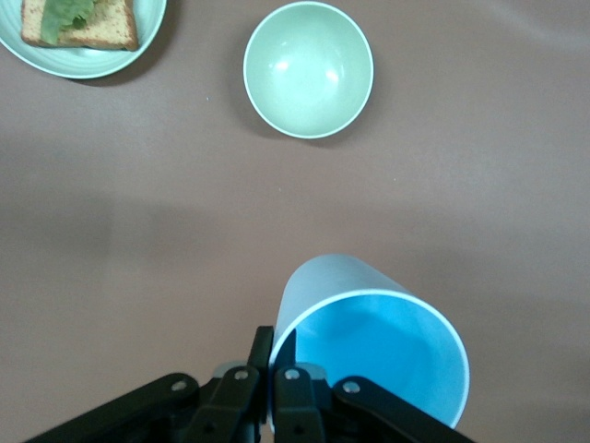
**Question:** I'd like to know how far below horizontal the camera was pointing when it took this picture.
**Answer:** about 80°

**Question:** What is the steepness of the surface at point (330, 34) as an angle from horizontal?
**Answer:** about 56°

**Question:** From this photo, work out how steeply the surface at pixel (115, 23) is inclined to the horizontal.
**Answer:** about 2°

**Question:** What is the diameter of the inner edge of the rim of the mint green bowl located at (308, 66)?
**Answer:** about 12.6 cm

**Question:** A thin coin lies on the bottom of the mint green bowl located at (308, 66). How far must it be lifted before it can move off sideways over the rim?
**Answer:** about 4.3 cm

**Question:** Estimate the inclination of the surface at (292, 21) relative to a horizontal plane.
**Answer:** about 62°

